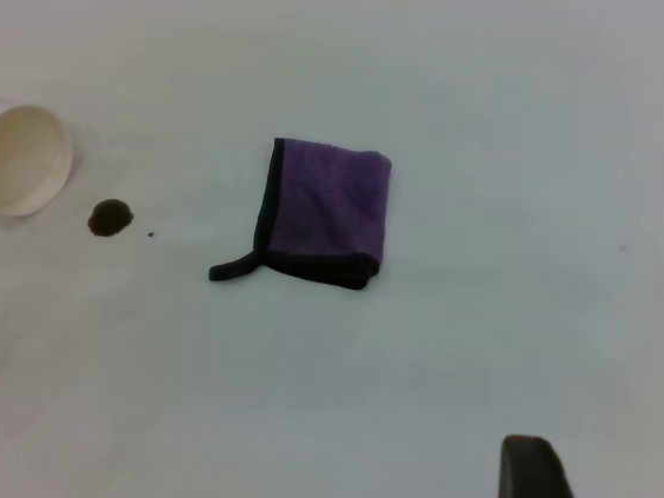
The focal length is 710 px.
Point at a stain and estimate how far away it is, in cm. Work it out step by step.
Pixel: (110, 218)
Endpoints: (90, 228), (129, 206)
Size in the image = sqrt((129 - 90)**2 + (228 - 206)**2) = 45 px
Real size ~ 3.5 cm
Depth = focal length * real size / size in the image = 710 * 3.5 / 45 = 55.2 cm
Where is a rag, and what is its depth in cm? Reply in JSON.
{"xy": [325, 212], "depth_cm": 57.4}
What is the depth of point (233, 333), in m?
0.529
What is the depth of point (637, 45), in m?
0.648
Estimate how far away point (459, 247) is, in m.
0.563
